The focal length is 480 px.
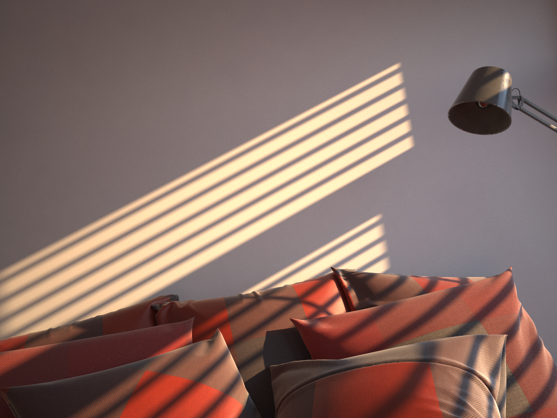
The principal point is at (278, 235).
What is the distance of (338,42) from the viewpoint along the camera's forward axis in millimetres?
2072

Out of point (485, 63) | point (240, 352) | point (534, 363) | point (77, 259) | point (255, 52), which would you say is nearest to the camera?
point (534, 363)

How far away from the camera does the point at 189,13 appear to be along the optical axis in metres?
2.00

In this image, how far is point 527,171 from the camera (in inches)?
84.2

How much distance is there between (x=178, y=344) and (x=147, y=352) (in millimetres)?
101

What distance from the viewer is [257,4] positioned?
2.04 metres

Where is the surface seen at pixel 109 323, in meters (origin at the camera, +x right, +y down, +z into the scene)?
(-0.57, 0.30, 1.63)

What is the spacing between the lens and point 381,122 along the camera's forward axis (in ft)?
6.79

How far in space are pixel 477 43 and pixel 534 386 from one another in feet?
5.12

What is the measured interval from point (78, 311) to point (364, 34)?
165cm

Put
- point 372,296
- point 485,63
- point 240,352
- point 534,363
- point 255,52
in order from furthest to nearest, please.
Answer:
1. point 485,63
2. point 255,52
3. point 372,296
4. point 240,352
5. point 534,363

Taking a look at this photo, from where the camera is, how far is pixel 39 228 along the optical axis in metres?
1.86

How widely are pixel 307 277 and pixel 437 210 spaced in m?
0.64

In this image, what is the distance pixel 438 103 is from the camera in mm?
2109

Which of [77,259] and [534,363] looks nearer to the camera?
[534,363]

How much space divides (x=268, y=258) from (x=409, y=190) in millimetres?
676

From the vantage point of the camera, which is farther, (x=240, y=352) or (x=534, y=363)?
(x=240, y=352)

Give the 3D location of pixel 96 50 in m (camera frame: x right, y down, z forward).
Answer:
(-0.73, -0.74, 1.94)

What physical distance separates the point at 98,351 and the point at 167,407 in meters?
0.34

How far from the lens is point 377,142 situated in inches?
81.1

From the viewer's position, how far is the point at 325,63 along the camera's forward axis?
2056 mm

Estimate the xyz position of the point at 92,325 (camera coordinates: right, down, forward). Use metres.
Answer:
(-0.63, 0.30, 1.62)

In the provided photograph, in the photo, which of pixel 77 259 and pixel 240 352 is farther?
pixel 77 259
